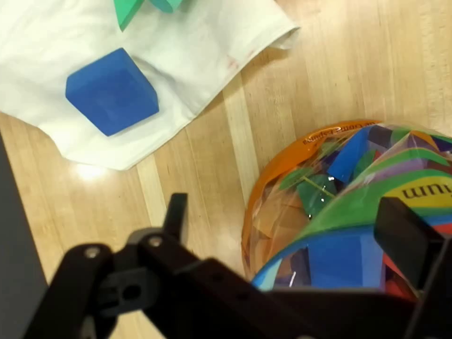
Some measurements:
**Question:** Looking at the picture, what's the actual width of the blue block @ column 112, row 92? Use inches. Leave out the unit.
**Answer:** 3.3

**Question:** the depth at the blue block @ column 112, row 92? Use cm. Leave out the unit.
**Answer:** 38.2

